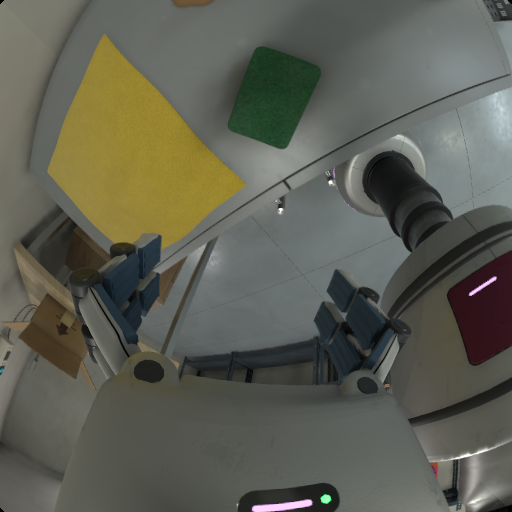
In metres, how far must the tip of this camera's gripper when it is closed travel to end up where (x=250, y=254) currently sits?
1.32

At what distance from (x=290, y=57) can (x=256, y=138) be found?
0.294ft

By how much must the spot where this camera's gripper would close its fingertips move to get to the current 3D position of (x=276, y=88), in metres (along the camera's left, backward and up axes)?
(-0.026, -0.008, 0.171)

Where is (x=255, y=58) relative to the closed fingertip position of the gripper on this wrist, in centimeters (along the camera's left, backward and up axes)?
(-0.7, 1.1, 19.5)

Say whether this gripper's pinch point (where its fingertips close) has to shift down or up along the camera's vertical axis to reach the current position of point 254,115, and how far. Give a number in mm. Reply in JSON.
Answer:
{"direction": "up", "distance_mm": 153}

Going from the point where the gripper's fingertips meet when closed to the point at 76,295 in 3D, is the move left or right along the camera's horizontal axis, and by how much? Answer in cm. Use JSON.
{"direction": "left", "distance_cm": 6.3}

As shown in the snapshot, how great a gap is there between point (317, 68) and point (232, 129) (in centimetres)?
10.3

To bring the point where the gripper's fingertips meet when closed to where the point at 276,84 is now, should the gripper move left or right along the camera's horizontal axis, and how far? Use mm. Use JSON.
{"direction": "right", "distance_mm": 26}

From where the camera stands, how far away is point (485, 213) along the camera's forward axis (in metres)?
0.16

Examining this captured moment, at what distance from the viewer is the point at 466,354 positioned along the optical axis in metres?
0.12

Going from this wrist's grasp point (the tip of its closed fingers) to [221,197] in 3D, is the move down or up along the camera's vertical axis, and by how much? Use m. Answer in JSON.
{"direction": "up", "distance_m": 0.098}

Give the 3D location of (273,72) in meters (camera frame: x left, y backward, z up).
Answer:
(-0.016, -0.144, 0.164)

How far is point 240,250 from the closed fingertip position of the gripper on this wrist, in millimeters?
1310

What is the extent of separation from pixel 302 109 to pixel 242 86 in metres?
0.06

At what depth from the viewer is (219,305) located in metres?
1.98

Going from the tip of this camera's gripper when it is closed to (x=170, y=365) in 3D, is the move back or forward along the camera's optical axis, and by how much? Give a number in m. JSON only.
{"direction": "back", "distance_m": 0.100}

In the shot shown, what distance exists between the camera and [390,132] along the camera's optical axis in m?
0.18

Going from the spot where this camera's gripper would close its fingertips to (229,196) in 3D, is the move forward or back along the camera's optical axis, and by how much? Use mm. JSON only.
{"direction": "forward", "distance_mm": 131}

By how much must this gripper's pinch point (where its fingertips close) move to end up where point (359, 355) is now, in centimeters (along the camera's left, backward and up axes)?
(-6.9, 3.9, -4.0)

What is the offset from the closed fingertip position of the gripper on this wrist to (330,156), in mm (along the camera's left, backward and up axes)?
(-94, -76, 135)
